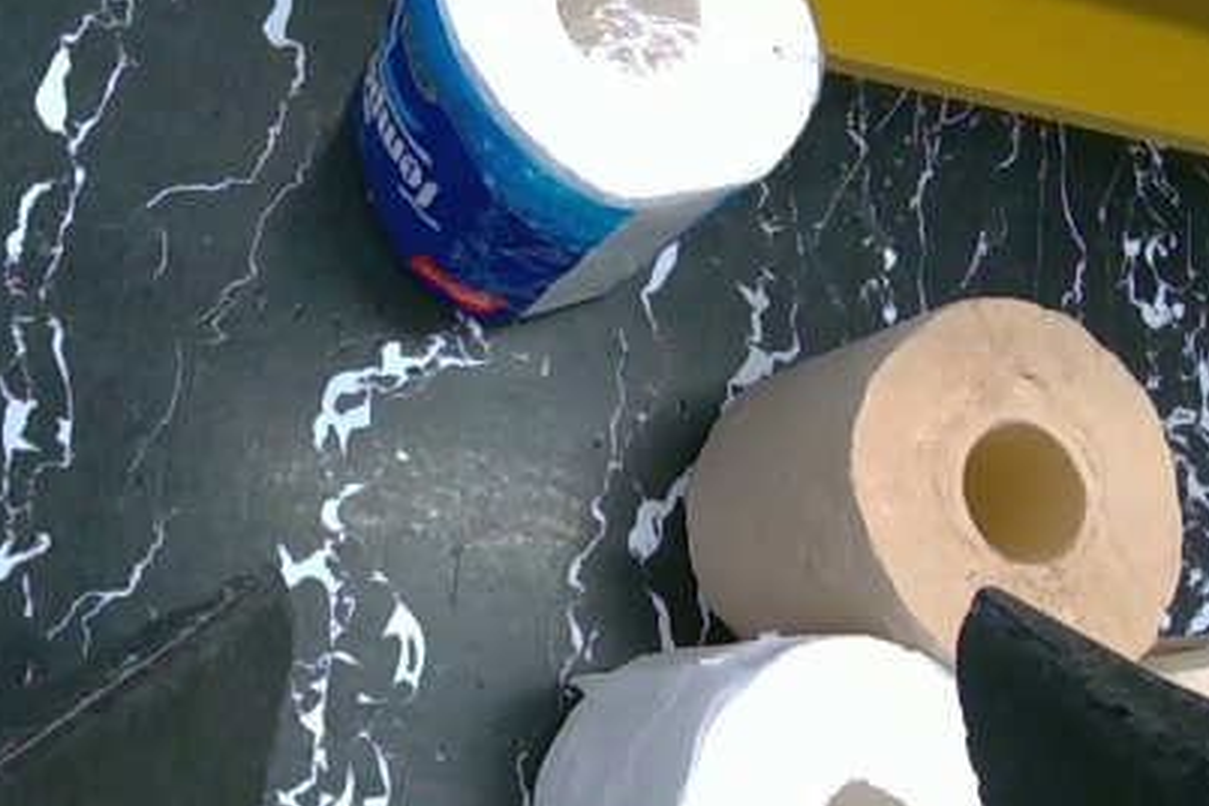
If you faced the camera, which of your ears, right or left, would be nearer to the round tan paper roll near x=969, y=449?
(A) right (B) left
(B)

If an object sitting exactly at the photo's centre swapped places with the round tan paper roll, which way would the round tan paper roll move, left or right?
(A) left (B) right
(A)

